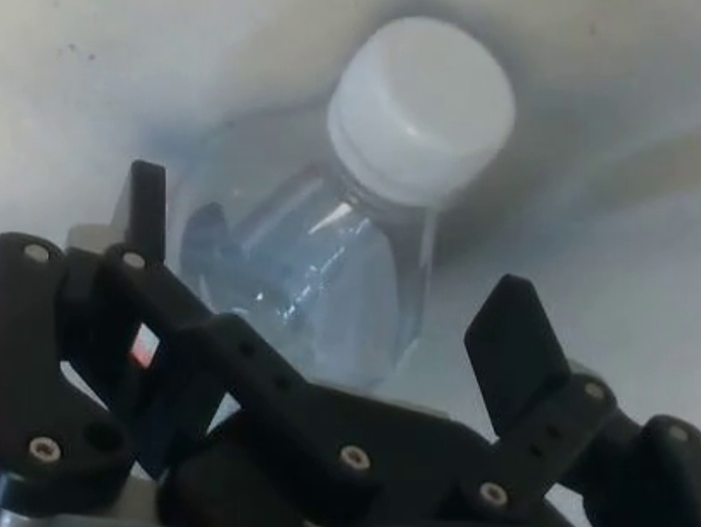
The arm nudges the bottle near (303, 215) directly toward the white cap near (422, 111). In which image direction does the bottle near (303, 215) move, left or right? Right
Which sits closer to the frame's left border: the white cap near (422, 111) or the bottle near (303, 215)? The bottle
